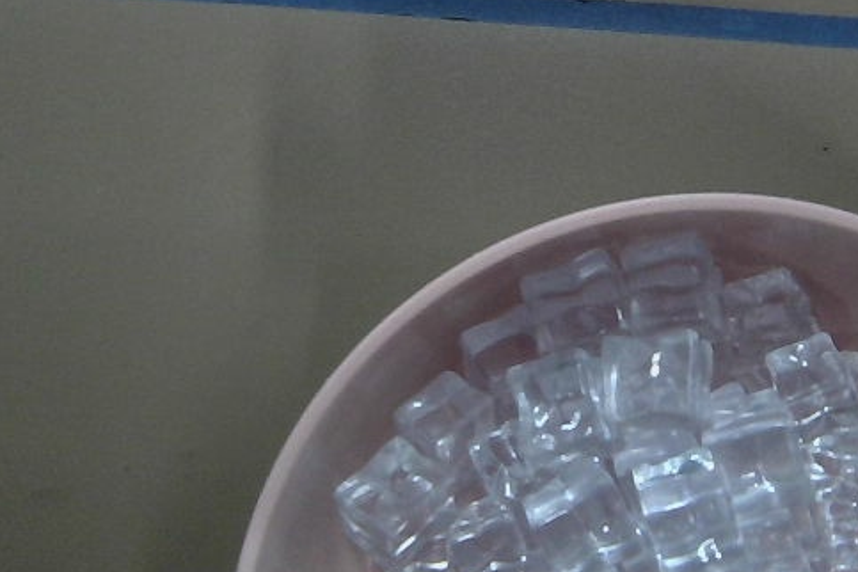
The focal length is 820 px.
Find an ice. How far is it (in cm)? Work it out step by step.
Location: (574, 301)
Opposite edges: (530, 314), (621, 286)
Apparent size = √((621 − 530)² + (314 − 286)²) = 95 px
Actual size ≈ 2.5 cm
Distance = focal length × actual size / apparent size = 820 × 2.5 / 95 = 21.6 cm
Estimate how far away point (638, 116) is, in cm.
26.9
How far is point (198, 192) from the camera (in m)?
0.273
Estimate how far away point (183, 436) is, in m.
0.274
